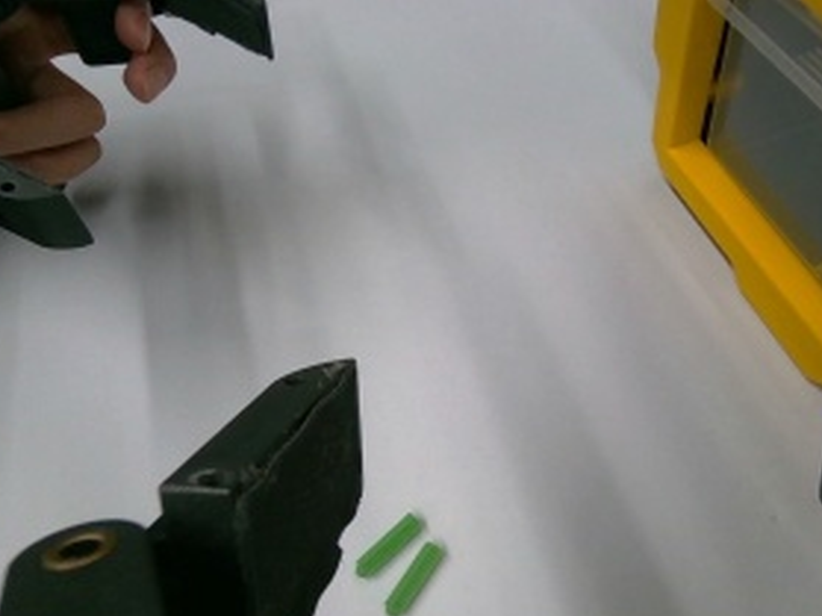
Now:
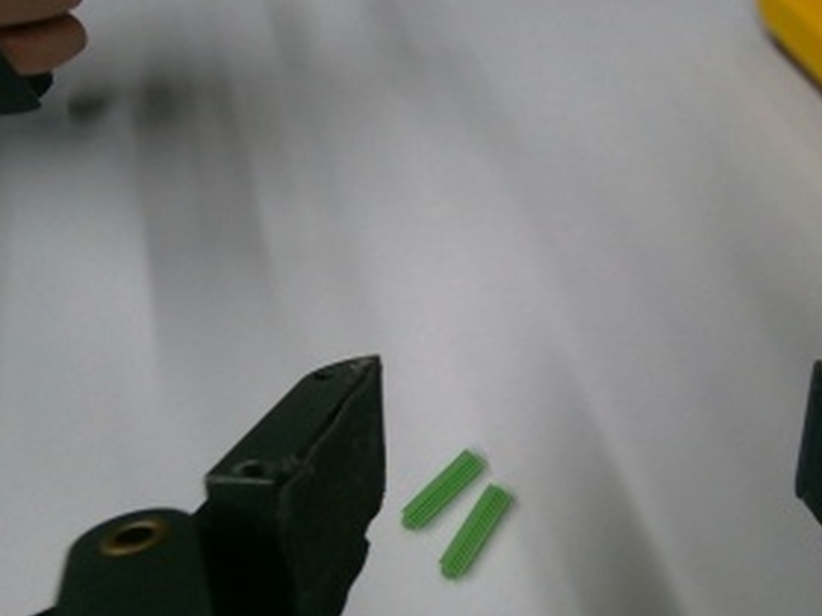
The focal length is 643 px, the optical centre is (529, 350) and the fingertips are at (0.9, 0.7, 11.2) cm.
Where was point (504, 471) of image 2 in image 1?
[439, 531]
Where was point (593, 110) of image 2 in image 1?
[525, 230]
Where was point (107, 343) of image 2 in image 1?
[106, 412]
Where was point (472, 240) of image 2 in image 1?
[422, 336]
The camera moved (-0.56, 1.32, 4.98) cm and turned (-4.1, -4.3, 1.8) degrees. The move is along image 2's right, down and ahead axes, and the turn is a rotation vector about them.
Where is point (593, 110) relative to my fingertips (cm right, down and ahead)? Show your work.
Match in image 1: (525, 230)
Lens distortion: small
With the camera's turn undone = (525, 230) rotated by (4.1, 4.3, -1.8) degrees = (569, 181)
Shift in y = 181 − 110 = 71 px
Pixels from centre = 181 − 350 = -169 px
Depth = (focal length × move down − pixels from centre × move ahead) / shift = (643 × 1.32 − (-169) × 4.98) / 71 = (848.76 − (-841.62)) / 71 = 1690.38 / 71 = 23.8 cm
Right of the camera = (x − centre x) × depth / focal length = (593 − 529) × 23.8 / 643 = 2.4 cm
Down from the camera = (y − centre y) × depth / focal length = (110 − 350) × 23.8 / 643 = -8.9 cm
From the fingertips = (right, down, depth) − fingertips = (2.4, -8.9, 23.8) − (0.9, 0.7, 11.2) = (1.5, -9.6, 12.6) cm
If I closed now, would that point be between the fingertips? no
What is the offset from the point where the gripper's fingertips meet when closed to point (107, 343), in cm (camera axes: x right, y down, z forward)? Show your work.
Match in image 1: (106, 412)
Lens distortion: small
With the camera's turn undone = (106, 412) rotated by (4.1, 4.3, -1.8) degrees = (175, 376)
Shift in x = 175 − 107 = 68 px
Pixels from centre = 175 − 529 = -354 px
Depth = (focal length × move right − pixels from centre × move ahead) / shift = (643 × (-0.56) − (-354) × 4.98) / 68 = (-360.08 − (-1762.92)) / 68 = 1402.84 / 68 = 20.6 cm
Right of the camera ≈ -13.7 cm
Down from the camera ≈ -0.2 cm
From the fingertips = (right, down, depth) − fingertips = (-13.7, -0.2, 20.6) − (0.9, 0.7, 11.2) = (-14.6, -0.9, 9.4) cm
If I closed now, would that point be between the fingertips? no
